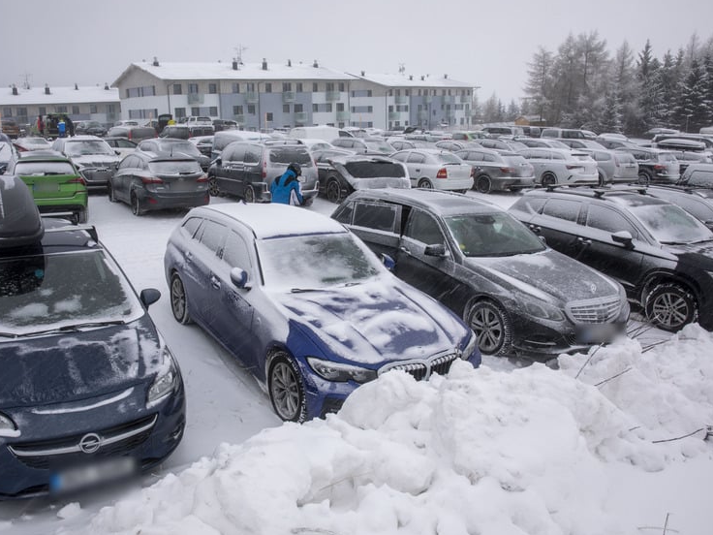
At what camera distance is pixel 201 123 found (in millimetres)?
39459

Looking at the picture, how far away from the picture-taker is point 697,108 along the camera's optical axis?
56383mm

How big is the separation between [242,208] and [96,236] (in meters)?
1.92

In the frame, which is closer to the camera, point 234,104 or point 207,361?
point 207,361

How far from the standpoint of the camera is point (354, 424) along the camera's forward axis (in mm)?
3863

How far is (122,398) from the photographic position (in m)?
3.85

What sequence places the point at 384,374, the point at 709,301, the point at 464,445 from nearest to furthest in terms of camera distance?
the point at 464,445 < the point at 384,374 < the point at 709,301

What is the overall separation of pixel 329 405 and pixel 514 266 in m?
3.51

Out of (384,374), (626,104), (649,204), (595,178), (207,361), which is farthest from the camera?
(626,104)

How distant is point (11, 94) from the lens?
75351 mm

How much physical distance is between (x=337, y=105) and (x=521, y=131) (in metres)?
37.5

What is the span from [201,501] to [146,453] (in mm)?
1320

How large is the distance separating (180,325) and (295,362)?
294 centimetres

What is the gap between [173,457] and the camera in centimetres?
440

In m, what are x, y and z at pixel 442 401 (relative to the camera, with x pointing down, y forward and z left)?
(0.89, 3.67, -0.56)

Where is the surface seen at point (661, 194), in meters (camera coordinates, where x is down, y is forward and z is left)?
(-1.41, 10.85, -5.83)

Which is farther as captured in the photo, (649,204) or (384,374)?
(649,204)

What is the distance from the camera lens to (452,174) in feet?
58.3

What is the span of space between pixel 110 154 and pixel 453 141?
837 inches

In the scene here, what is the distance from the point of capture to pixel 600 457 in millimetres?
3793

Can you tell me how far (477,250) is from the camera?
23.9 ft

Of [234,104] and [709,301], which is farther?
[234,104]

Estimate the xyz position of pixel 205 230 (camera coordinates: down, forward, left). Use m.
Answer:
(-0.48, 6.86, 1.92)
